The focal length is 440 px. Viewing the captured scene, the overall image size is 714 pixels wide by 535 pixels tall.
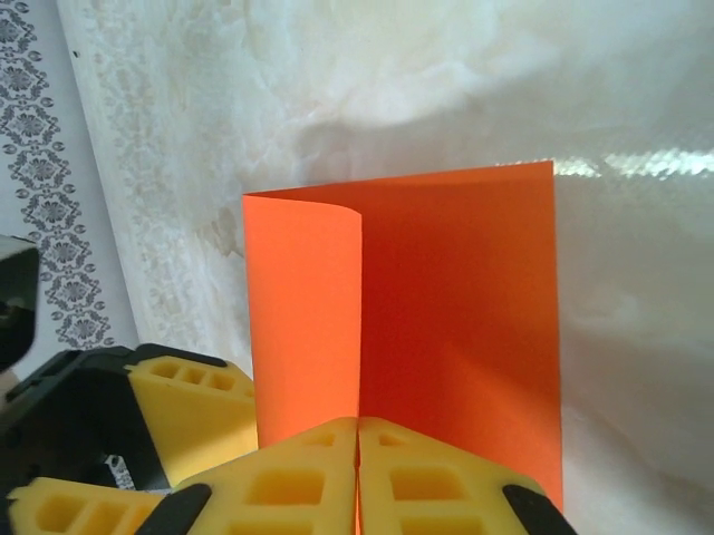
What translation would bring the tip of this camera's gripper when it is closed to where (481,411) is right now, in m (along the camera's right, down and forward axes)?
(0.028, -0.003, 0.009)

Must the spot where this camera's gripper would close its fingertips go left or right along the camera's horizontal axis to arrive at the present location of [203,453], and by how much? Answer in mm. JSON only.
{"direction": "left", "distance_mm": 61}

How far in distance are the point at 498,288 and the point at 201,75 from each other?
0.603 ft

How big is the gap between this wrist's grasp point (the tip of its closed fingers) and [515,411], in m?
0.035

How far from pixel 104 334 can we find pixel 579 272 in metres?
0.715

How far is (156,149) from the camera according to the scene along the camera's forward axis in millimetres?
309

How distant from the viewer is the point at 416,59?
9.8cm

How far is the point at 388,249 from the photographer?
0.118 metres

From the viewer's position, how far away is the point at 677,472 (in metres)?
0.073

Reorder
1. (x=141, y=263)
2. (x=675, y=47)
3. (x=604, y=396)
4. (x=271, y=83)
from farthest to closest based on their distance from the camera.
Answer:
1. (x=141, y=263)
2. (x=271, y=83)
3. (x=604, y=396)
4. (x=675, y=47)

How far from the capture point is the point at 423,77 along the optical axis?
98mm

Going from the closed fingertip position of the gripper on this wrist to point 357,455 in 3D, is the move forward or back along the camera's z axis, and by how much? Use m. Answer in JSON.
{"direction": "back", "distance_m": 0.020}

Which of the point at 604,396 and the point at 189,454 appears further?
the point at 189,454

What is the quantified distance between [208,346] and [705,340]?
305 mm

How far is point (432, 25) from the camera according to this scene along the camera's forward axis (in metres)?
0.093

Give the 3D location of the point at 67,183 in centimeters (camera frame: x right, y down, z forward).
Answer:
(-40.4, -12.4, 60.4)

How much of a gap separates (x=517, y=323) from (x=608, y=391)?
0.067ft

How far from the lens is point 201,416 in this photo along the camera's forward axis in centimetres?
16.5

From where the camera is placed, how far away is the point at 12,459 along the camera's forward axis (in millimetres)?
132

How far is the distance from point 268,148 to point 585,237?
4.93 inches

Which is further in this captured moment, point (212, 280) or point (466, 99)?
point (212, 280)

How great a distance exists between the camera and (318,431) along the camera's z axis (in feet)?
0.267

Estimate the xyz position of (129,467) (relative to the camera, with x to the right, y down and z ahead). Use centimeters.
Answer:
(-9.0, 7.8, 17.3)

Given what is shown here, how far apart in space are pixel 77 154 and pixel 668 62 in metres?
0.709

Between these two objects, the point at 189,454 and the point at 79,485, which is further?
the point at 189,454

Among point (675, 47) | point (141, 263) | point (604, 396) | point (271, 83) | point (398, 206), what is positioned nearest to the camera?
point (675, 47)

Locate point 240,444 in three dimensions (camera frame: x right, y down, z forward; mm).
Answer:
(-45, 66, 168)
